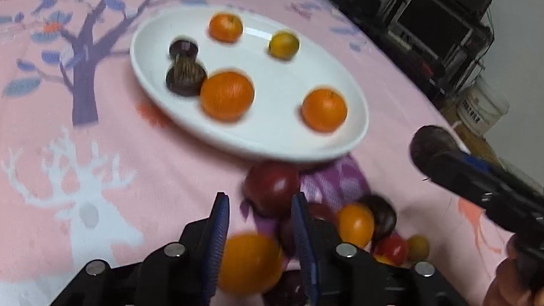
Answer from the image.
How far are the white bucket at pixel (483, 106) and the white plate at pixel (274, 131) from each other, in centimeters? 133.5
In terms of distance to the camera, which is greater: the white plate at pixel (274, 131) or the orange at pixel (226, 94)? white plate
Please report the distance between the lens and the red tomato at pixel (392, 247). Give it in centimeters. 17.0
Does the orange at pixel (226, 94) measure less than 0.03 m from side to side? No
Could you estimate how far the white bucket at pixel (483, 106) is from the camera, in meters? 0.963
